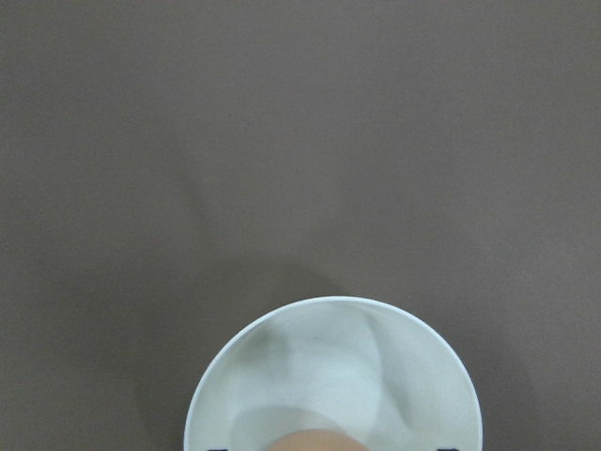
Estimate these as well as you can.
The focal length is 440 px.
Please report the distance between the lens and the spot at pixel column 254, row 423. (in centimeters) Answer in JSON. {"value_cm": 21.1}
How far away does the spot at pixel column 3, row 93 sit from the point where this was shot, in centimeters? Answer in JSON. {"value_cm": 20.3}
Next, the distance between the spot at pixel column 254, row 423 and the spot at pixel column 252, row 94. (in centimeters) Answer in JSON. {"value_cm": 15.9}
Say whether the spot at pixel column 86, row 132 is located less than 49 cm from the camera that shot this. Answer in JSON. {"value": true}
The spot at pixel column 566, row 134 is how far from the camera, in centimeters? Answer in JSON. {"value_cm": 22.3}
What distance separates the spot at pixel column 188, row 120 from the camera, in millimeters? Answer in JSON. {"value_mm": 210}
